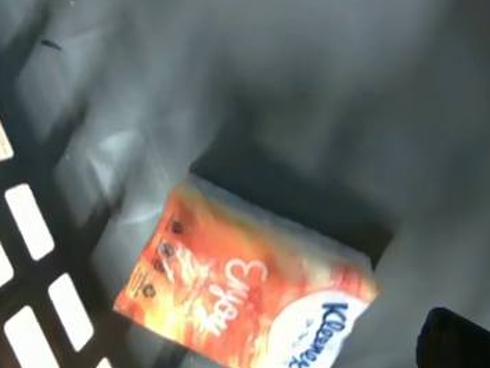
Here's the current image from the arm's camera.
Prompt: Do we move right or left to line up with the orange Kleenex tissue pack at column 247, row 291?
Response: right

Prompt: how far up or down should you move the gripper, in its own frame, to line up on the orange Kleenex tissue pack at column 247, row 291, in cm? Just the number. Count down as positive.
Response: 2.3

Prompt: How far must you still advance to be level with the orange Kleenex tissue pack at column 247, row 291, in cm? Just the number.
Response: 3.9

